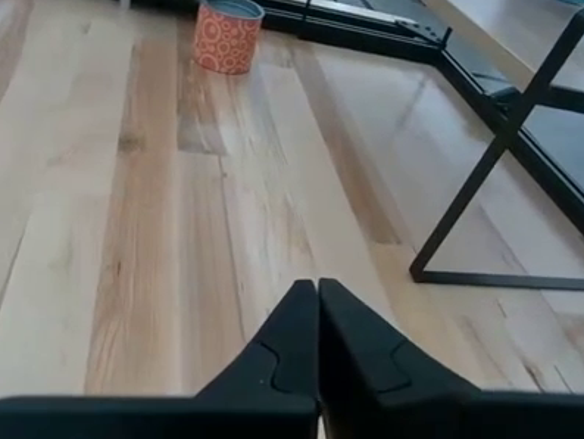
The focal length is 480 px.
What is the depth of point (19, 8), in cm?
47.8
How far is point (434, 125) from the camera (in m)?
0.51
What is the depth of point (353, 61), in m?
0.60
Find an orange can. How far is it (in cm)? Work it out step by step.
Position in the image: (231, 16)
Edges: (196, 25), (257, 41)
Size in the image = sqrt((257 - 196)**2 + (41 - 25)**2) = 63 px
Physical size ~ 6.1 cm
Distance from the camera = focal length * physical size / size in the image = 480 * 6.1 / 63 = 46.5 cm
